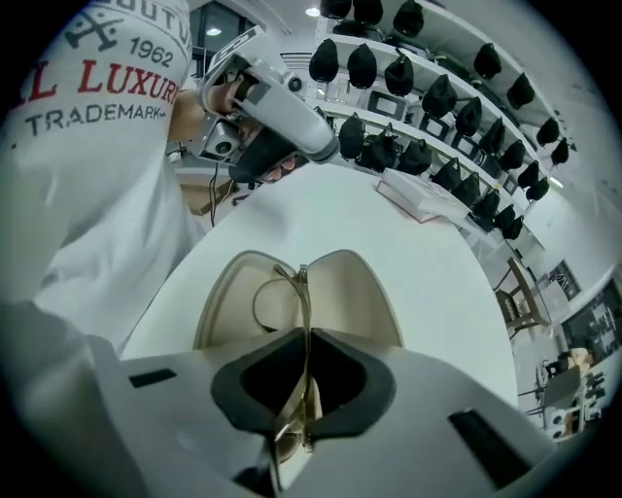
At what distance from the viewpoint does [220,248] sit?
185mm

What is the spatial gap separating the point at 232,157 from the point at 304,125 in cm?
11.5

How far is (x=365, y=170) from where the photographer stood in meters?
0.859

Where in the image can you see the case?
(354,292)

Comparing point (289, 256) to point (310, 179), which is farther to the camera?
point (310, 179)

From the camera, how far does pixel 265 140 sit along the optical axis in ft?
0.392

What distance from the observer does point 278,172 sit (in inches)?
5.63

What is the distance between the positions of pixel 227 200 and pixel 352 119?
1.458m

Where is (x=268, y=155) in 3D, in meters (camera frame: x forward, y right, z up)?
(0.126, -0.042, 0.096)

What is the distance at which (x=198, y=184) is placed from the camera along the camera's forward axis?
1402 millimetres

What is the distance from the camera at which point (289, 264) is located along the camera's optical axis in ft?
0.601

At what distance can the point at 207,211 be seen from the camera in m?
1.318

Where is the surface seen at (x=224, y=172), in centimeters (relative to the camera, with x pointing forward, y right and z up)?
(157.8, -111.9, 102.7)

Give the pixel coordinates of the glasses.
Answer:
[293,288]

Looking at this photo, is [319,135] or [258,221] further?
[258,221]

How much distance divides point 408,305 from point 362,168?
974 millimetres

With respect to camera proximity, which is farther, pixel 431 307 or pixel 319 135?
pixel 431 307

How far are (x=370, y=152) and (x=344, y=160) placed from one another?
0.610ft

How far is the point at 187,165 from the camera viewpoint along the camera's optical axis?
1779 millimetres
